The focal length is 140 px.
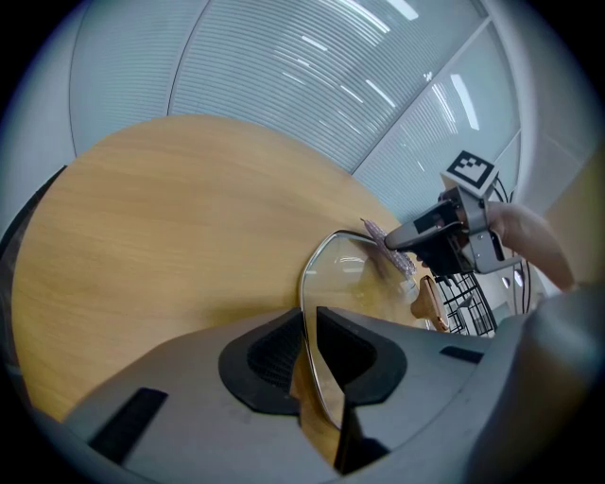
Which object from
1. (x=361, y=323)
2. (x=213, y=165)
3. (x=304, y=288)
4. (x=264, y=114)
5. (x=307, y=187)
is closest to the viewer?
(x=361, y=323)

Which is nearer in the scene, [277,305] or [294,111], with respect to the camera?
[277,305]

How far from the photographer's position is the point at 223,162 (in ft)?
0.625

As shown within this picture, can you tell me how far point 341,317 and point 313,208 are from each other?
0.612 ft

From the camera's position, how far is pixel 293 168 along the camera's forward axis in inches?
12.17

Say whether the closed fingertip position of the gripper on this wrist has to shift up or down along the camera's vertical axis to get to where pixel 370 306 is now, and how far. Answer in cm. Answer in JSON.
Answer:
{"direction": "down", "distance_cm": 3.1}

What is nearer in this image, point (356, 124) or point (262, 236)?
point (262, 236)

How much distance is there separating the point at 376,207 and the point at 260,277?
1.742ft

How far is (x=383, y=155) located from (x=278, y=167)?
712mm

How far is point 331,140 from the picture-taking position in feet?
1.989

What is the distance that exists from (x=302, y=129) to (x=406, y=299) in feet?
2.408

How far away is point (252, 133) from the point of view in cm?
34.0

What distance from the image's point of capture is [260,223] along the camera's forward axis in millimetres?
157

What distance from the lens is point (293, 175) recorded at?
284 mm

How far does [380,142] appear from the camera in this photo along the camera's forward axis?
2.006ft

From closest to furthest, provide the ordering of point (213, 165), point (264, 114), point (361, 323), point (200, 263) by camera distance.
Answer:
point (361, 323), point (200, 263), point (213, 165), point (264, 114)

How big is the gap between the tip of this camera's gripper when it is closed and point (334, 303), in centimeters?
4.7

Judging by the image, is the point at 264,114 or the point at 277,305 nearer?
the point at 277,305

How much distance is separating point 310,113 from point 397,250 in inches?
26.28

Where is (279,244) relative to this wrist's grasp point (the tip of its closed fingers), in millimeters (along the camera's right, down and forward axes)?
(-35, -49, 44)

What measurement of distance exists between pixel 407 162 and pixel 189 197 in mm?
1039

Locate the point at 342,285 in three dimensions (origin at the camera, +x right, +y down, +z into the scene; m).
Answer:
(0.046, 0.054, 0.164)

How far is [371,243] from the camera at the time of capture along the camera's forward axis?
27.6 centimetres

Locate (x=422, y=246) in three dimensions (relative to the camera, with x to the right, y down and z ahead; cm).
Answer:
(16.1, 0.8, 16.2)

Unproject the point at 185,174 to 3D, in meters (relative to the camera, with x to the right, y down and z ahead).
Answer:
(-0.148, -0.082, 0.138)

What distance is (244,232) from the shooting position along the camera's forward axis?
13.9cm

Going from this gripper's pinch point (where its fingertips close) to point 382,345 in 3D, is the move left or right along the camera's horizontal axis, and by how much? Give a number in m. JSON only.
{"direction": "right", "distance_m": 0.028}
